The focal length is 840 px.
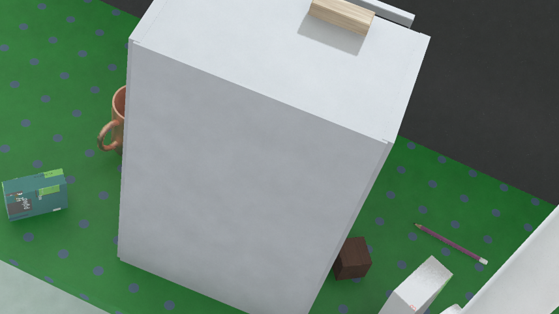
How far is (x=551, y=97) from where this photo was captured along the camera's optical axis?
151.5cm

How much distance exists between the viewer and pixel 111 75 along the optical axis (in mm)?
1439

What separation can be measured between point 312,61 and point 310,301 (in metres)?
0.40

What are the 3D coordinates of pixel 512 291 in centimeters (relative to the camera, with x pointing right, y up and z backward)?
(26.7, -15.4, -95.9)

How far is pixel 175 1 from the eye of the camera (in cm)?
90.1

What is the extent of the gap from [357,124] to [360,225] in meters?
0.53

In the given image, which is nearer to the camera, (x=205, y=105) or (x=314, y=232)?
(x=205, y=105)

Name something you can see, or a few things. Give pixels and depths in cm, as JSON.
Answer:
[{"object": "pencil", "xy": [452, 243], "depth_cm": 136.0}, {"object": "box", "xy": [35, 194], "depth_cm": 121.3}, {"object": "block", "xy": [352, 259], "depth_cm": 126.3}]

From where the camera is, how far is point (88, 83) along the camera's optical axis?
1.42 meters

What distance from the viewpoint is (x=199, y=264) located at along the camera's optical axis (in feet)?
3.84

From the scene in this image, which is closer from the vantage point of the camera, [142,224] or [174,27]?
[174,27]

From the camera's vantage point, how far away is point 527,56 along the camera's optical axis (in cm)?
146.9

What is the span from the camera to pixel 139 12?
1.79m

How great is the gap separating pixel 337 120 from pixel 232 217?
0.26 metres

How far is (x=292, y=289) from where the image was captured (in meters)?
1.14

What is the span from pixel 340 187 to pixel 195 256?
31.4cm

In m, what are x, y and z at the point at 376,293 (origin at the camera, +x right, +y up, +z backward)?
(0.150, -0.211, -1.291)
